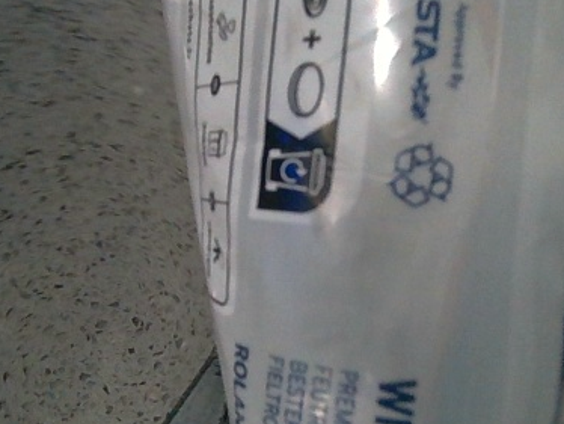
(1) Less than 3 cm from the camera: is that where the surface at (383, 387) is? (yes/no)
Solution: no
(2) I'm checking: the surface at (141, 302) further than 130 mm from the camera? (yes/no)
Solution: yes
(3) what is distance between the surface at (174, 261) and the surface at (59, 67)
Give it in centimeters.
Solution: roughly 7.1 cm
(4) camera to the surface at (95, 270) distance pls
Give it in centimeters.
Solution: Roughly 18.2 cm.
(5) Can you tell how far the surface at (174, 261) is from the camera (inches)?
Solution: It's about 7.6 in away.
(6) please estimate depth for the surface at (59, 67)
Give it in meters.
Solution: Estimated at 0.185 m.
